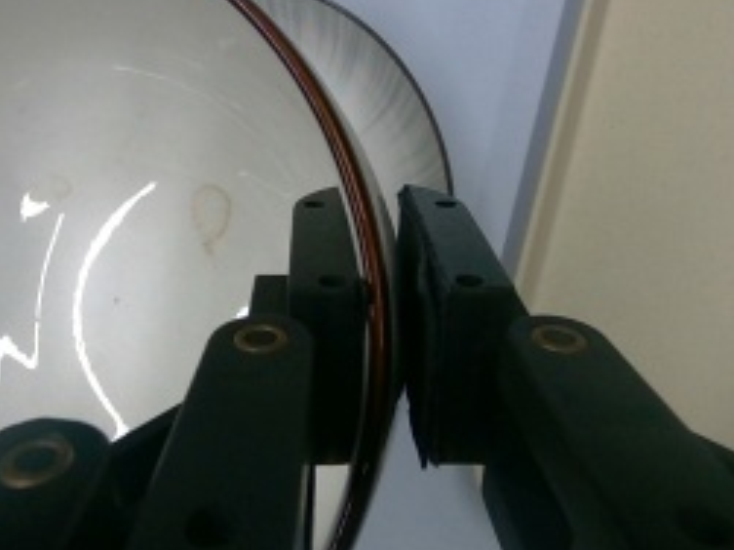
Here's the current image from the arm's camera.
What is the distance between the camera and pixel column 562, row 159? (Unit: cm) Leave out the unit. 21.9
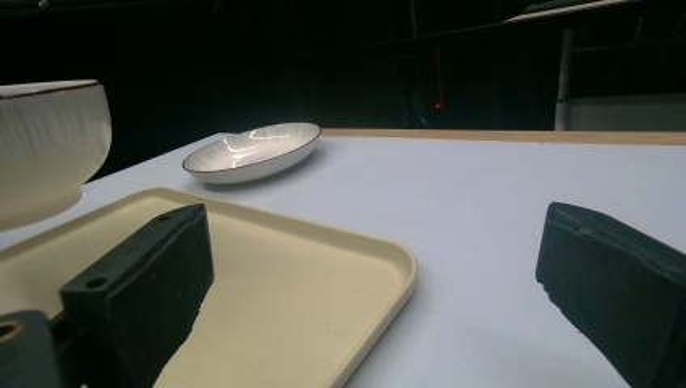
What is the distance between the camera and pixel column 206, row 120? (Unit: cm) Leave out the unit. 102.1
